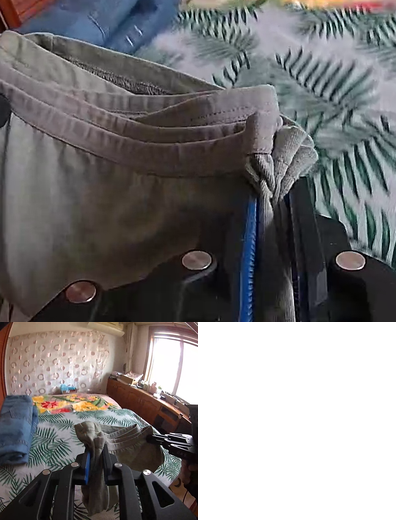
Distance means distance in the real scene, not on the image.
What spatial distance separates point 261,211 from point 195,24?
42.4 cm

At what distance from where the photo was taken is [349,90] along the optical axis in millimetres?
308

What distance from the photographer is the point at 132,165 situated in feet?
0.515

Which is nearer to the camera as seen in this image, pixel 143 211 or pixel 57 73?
pixel 143 211

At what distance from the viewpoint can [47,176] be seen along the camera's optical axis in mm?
168

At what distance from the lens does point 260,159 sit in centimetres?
11.8

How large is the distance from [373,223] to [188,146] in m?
0.141

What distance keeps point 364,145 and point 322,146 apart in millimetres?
32

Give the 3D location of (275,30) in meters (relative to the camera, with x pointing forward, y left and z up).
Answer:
(0.414, -0.088, 0.149)

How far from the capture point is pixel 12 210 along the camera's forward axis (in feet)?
0.546

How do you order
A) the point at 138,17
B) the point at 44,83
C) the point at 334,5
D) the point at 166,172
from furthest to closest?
1. the point at 334,5
2. the point at 138,17
3. the point at 44,83
4. the point at 166,172

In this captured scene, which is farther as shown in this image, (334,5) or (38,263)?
(334,5)

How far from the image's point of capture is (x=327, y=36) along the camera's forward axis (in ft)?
1.234

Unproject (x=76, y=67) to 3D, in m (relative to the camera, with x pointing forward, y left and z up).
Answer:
(0.181, 0.062, 0.044)

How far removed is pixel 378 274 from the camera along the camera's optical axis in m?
0.071

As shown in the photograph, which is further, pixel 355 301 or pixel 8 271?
pixel 8 271

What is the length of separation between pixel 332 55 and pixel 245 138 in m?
0.267

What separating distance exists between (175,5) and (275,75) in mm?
219

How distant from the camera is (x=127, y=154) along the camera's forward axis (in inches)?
6.21

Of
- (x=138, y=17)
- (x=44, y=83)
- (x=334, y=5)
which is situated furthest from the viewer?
(x=334, y=5)

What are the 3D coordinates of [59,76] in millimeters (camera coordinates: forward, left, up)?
(179, 70, 39)

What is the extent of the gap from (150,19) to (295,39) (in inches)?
7.53

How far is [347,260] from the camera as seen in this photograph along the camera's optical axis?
7.7 cm
